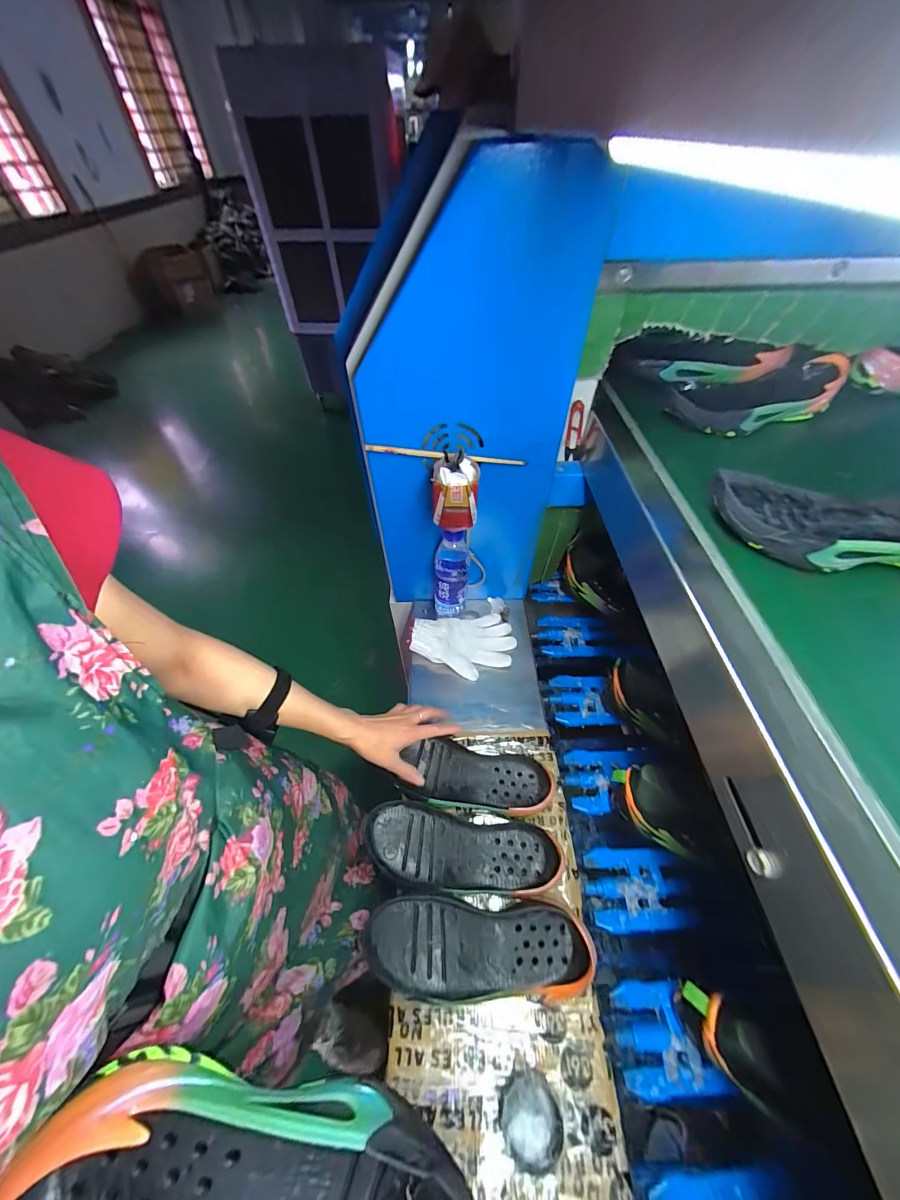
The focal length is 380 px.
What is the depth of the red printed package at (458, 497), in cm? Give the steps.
Endpoints: (457, 454), (452, 532)
Real span ≈ 11.5 cm
Span in pixels = √((457 - 452)² + (532 - 454)²) = 78 px
Distance from the camera = focal length × real span / span in pixels = 380 × 11.5 / 78 = 56.0 cm
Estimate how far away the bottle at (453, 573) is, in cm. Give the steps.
Endpoints: (451, 531), (451, 617)
Real span ≈ 16.1 cm
Span in pixels = 617 - 531 = 86 px
Distance from the camera = focal length × real span / span in pixels = 380 × 16.1 / 86 = 71.1 cm
